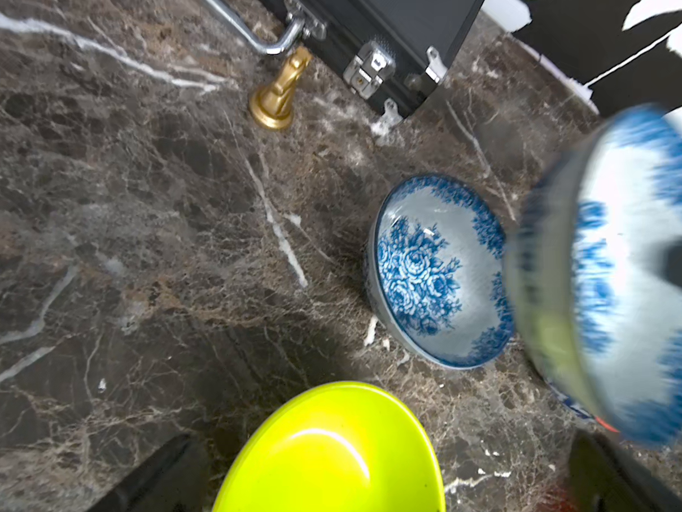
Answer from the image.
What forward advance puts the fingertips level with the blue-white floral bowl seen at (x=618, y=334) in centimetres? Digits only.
8.0
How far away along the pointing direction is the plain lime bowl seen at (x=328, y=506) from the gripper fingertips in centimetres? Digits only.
5.7
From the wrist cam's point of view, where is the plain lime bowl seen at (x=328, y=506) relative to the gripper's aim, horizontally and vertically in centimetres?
left 3.2 / down 12.2
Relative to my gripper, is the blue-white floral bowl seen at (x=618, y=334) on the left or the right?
right
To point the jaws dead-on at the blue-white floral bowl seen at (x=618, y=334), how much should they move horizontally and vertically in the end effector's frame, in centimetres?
right 11.0 / down 3.3
